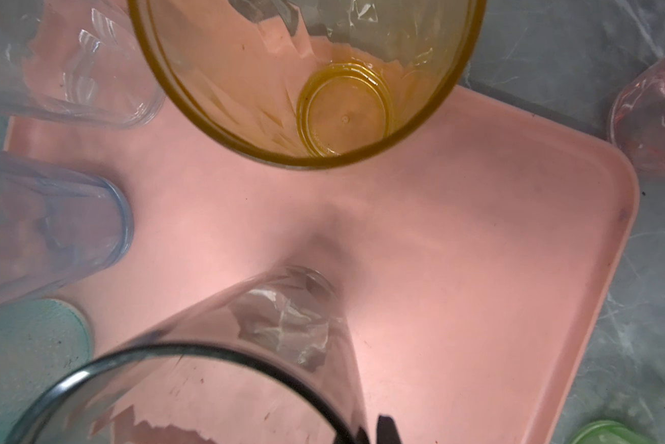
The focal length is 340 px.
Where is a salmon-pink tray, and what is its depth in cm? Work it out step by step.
Location: (465, 236)
Edges: (7, 146), (577, 365)
Size in pixels = √((577 − 7)² + (365 − 146)²) = 611 px
Real size ≈ 39.4 cm
Depth = focal length × real size ÷ size in pixels = 340 × 39.4 ÷ 611 = 21.9 cm
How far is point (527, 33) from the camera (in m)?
0.213
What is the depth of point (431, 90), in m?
0.085
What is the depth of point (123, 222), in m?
0.215
